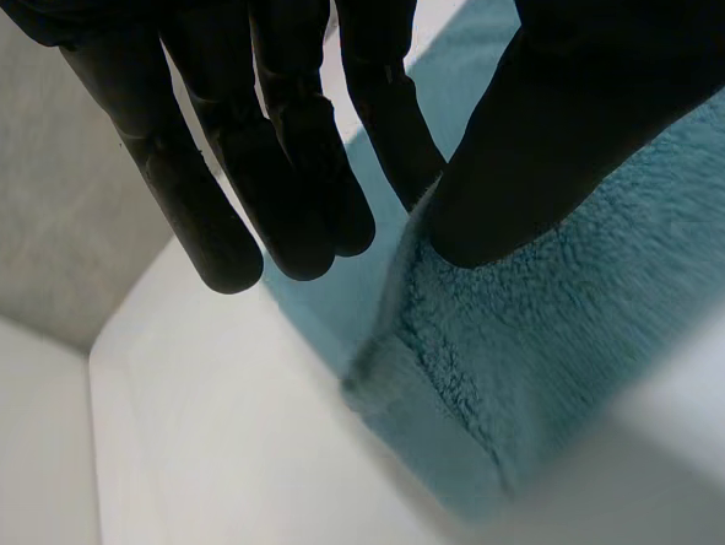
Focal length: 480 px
The nearer to the camera, of the spot at pixel (301,512) and the spot at pixel (49,233), is the spot at pixel (301,512).
From where the picture was taken, the spot at pixel (77,135) is about 58.6 cm away.
The nearer to the camera, of the spot at pixel (28,293) and the spot at pixel (325,464), is the spot at pixel (325,464).
The spot at pixel (1,401) has a depth from the camera of 44.9 cm.
From the viewpoint of this photo, the spot at pixel (71,495) is 39.3 cm away.
A straight line from the spot at pixel (49,233) to the spot at pixel (71,495) would be 34.8 cm long.
